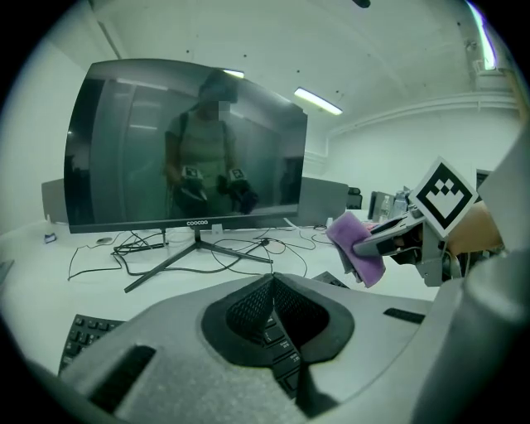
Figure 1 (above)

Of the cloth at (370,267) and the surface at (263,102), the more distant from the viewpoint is the surface at (263,102).
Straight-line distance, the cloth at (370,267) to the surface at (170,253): 46 cm.
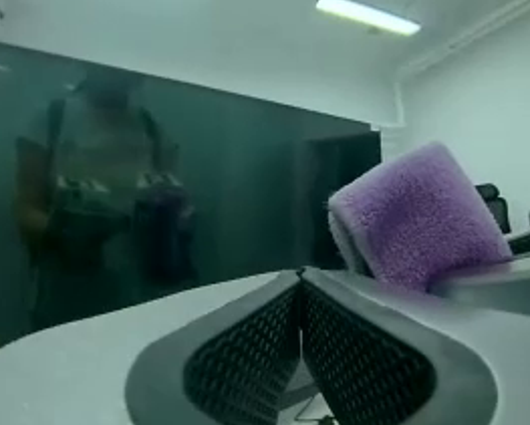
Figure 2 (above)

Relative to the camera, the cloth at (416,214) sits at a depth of 11 cm.
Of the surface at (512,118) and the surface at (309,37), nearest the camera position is the surface at (512,118).
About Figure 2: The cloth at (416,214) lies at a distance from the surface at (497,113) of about 361 cm.
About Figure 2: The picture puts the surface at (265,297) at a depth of 10 cm.
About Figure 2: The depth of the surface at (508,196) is 266 cm.
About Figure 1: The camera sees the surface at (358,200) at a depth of 259 cm.
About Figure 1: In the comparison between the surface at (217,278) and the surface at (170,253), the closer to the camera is the surface at (217,278).
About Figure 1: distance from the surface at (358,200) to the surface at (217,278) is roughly 327 cm
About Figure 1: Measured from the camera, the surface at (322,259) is 33 cm away.
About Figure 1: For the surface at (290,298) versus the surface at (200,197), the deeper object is the surface at (200,197).
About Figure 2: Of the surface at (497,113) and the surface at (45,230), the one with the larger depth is the surface at (497,113).
